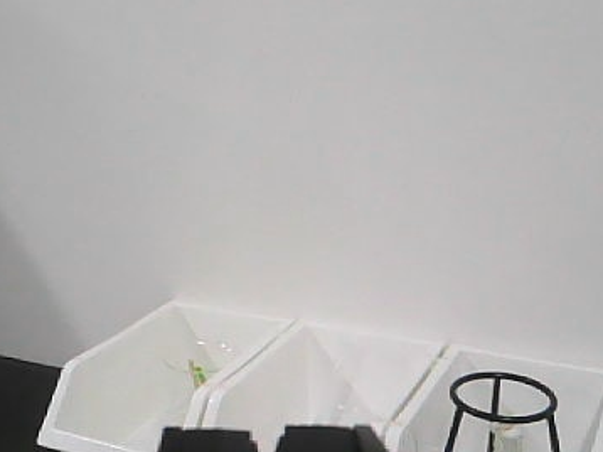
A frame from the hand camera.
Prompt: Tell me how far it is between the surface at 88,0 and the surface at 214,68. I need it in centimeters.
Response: approx. 16.2cm

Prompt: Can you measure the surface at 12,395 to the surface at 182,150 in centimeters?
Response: approx. 35.6cm

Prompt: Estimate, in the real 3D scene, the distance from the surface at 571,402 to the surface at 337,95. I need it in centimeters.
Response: approx. 34.8cm

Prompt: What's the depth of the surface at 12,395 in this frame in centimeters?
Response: approx. 94.6cm

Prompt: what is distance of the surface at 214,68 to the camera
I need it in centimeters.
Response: approx. 83.0cm

